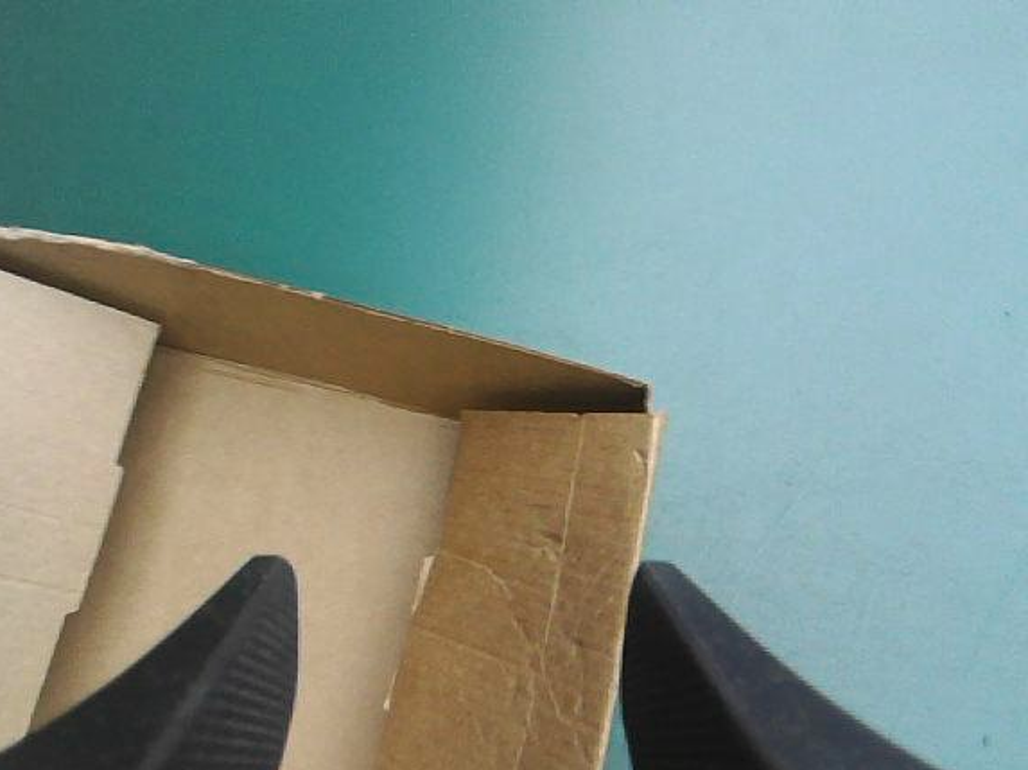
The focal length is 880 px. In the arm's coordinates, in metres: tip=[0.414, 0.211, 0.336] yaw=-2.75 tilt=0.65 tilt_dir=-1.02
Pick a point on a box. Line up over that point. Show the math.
Box: at (447, 480)
Where the gripper would land: (520, 637)
Error right in the picture ~ -0.027 m
Error up in the picture ~ 0.058 m
Picture right, in the arm's axes = (cos(yaw), sin(yaw)) = (cos(-2.75), sin(-2.75)) = (-0.924, -0.382)
Picture up, in the arm's axes = (-sin(yaw), cos(yaw)) = (0.382, -0.924)
Move = error right * picture right + error up * picture up = -0.027 * (-0.924, -0.382) + 0.058 * (0.382, -0.924) = (0.047, -0.043) m
Target = tip + move = (0.414, 0.211) + (0.047, -0.043) = (0.461, 0.168) m
Length of the move = sqrt(0.047**2 + (-0.043)**2) = 0.064 m
Lined up to begin with (within 0.02 m)? 0.064 >= 0.02, so no
